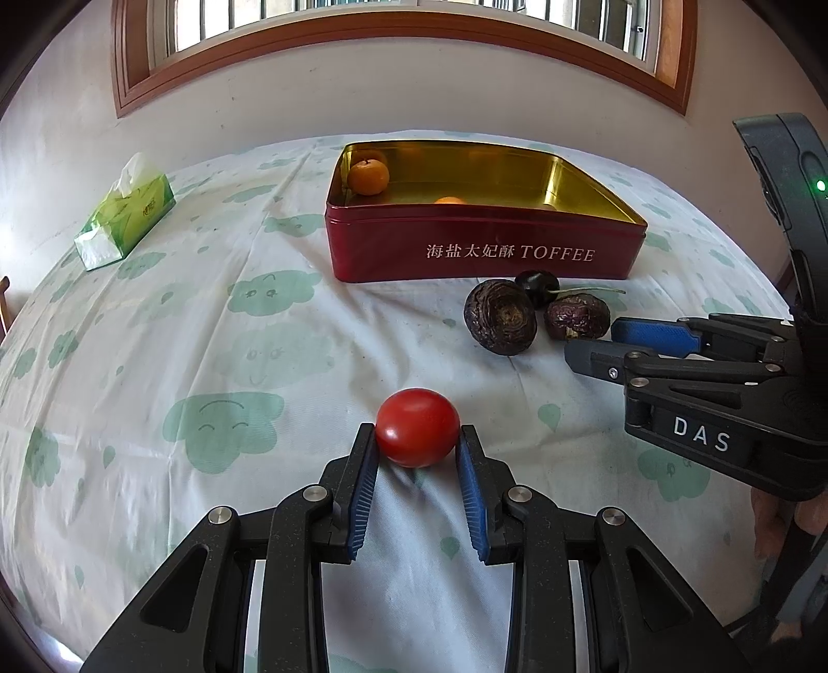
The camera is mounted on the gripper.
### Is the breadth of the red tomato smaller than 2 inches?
Yes.

